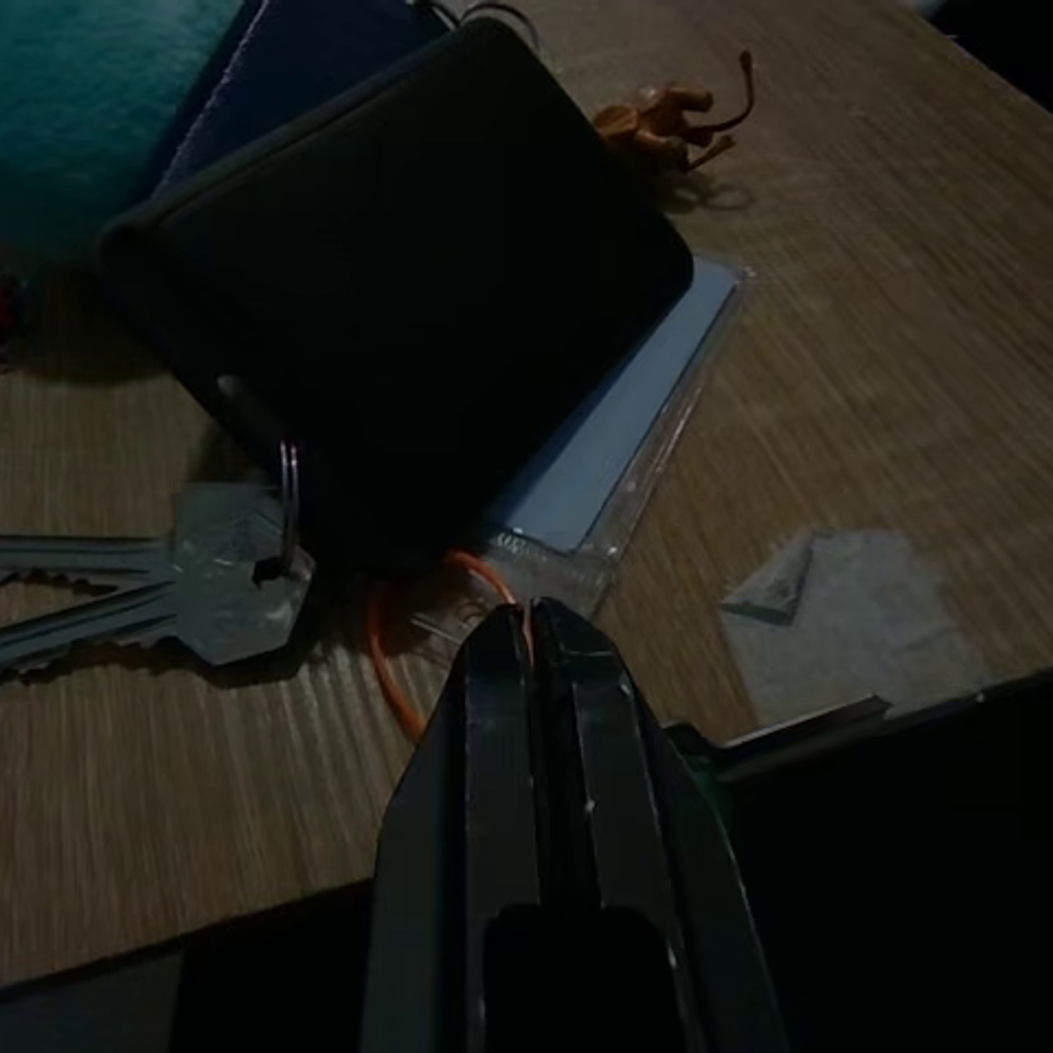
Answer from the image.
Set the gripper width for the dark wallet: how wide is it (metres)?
0.070
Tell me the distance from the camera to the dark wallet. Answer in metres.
0.148
